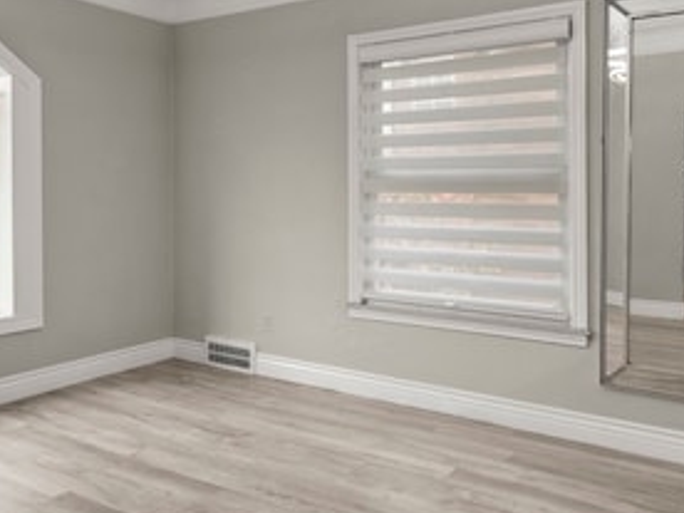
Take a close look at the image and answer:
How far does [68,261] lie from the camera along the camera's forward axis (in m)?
4.31

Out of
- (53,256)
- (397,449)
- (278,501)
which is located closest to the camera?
(278,501)

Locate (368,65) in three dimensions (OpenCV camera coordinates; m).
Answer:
(0.14, -1.19, 4.22)

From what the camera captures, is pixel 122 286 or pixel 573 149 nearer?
pixel 573 149

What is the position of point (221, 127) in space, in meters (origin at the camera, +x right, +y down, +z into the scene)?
(-0.88, -0.93, 4.78)

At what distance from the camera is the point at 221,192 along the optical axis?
483cm

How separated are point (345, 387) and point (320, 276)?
716 millimetres

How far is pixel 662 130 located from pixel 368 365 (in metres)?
2.07

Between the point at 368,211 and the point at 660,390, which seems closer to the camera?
the point at 660,390

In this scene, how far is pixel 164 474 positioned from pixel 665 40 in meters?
3.13

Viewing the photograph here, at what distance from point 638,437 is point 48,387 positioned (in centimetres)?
333

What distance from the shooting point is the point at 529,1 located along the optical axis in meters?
3.73

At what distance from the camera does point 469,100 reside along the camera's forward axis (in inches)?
155

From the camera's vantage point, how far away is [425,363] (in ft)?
13.6

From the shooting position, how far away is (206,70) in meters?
4.81

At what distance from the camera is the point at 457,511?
9.45 ft

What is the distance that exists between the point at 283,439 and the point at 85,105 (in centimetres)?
250

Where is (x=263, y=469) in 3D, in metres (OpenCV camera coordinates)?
(-0.38, 0.97, 3.20)

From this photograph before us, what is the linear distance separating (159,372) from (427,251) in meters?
2.05

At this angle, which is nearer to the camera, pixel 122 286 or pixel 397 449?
pixel 397 449

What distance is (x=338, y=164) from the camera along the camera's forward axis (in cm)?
437

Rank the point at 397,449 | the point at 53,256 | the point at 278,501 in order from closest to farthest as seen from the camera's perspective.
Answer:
the point at 278,501 < the point at 397,449 < the point at 53,256

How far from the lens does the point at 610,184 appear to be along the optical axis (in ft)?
11.9
